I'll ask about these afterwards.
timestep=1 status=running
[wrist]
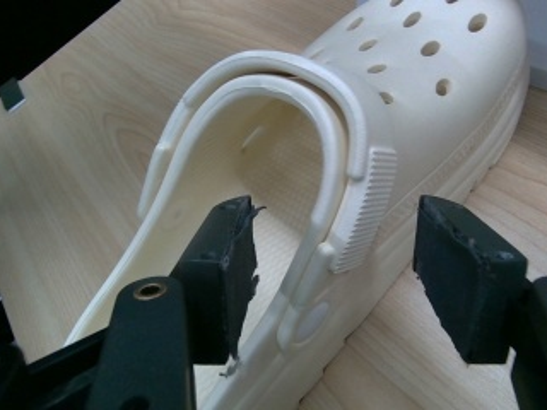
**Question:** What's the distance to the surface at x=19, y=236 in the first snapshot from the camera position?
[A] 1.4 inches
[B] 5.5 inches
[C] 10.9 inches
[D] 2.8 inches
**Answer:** [C]

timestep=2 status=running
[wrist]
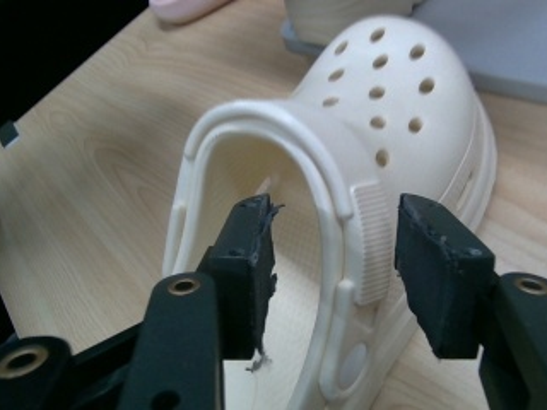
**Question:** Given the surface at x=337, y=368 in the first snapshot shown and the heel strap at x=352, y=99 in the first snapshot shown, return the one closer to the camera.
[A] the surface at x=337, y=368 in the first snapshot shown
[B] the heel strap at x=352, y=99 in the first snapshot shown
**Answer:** [B]

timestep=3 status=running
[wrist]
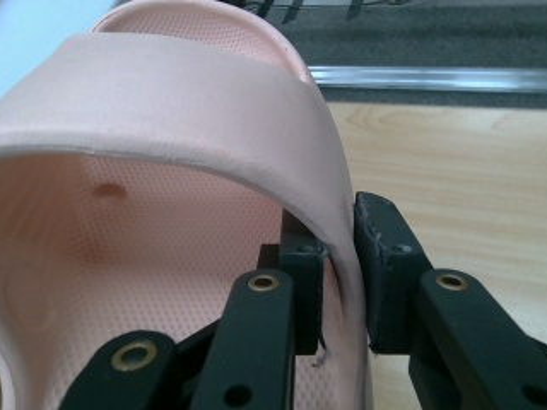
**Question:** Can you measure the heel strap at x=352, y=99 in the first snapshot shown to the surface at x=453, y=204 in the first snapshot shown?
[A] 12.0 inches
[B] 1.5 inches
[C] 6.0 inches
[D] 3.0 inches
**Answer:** [B]

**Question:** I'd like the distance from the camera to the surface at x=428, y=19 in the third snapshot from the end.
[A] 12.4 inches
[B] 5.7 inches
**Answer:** [B]

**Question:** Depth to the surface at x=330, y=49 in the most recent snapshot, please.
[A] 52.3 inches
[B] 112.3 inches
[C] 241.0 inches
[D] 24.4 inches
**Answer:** [A]

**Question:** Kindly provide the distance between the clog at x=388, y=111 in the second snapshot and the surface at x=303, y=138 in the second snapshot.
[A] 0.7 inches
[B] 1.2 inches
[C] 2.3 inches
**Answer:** [C]

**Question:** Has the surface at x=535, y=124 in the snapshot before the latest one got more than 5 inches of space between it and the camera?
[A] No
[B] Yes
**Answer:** [B]

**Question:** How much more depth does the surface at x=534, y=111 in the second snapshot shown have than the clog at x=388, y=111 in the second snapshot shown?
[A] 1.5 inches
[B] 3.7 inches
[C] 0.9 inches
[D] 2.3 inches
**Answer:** [D]

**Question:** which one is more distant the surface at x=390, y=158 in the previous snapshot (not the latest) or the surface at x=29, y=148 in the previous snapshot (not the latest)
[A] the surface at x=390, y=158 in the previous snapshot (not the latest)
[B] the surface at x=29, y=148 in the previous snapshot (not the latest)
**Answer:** [B]

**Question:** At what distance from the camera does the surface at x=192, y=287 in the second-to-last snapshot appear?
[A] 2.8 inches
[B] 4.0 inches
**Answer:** [A]

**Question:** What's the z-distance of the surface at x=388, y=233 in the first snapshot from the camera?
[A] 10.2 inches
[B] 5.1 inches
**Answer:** [B]

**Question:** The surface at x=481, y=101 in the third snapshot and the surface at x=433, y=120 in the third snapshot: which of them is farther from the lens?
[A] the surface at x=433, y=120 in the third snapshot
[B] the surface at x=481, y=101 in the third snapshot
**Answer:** [B]

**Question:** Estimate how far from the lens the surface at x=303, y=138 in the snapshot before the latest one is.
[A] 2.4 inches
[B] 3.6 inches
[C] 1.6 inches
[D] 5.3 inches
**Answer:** [B]

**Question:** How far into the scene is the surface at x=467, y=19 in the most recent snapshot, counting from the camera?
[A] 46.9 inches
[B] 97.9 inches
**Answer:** [A]

